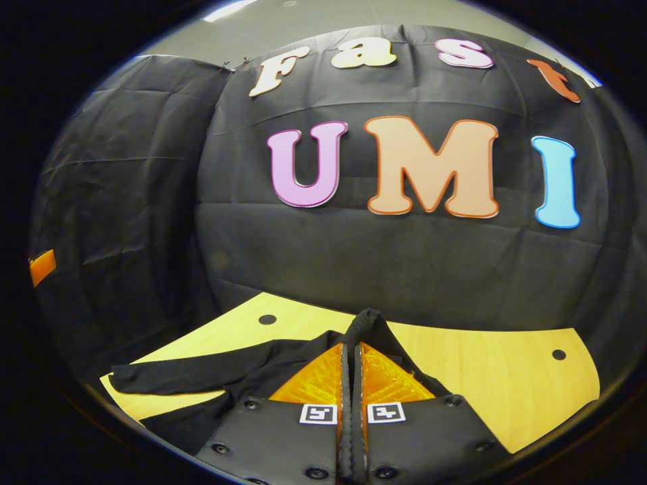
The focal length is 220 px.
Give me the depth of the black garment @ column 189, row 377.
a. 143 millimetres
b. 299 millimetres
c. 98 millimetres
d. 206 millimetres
b
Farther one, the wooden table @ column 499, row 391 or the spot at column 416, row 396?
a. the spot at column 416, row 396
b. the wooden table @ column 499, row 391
b
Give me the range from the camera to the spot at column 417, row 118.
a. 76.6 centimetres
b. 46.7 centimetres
b
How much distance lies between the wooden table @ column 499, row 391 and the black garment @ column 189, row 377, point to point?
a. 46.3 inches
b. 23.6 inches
b
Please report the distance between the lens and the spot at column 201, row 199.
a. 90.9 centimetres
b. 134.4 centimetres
a
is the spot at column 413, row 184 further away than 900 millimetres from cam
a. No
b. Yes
a
